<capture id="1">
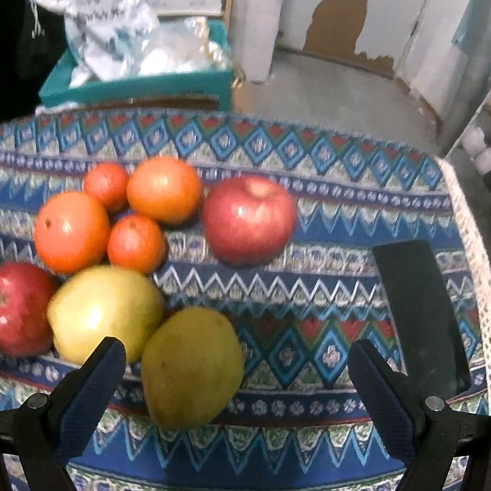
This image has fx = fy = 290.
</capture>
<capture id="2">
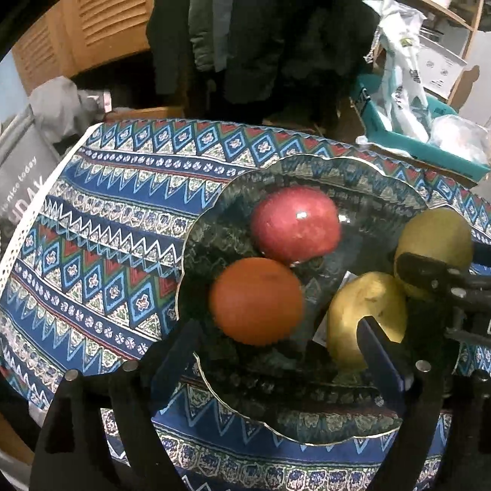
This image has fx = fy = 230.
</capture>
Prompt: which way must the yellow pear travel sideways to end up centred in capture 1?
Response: right

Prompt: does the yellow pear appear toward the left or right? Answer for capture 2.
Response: right

